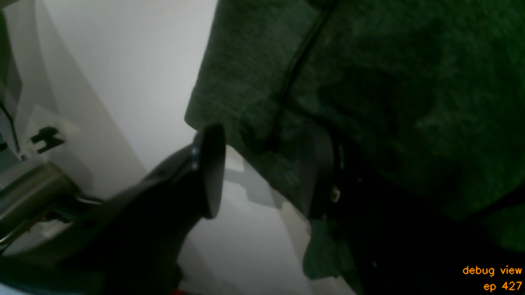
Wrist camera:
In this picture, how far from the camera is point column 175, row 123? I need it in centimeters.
17.8 centimeters
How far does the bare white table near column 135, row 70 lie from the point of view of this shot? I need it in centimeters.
16.5 centimeters
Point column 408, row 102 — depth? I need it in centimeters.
8.7 centimeters
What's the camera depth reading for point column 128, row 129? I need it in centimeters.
22.5 centimeters
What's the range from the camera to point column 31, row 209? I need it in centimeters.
37.8 centimeters
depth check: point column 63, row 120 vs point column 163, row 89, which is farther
point column 63, row 120
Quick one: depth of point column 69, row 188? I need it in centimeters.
43.6 centimeters
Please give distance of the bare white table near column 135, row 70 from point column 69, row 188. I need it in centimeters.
42.2 centimeters
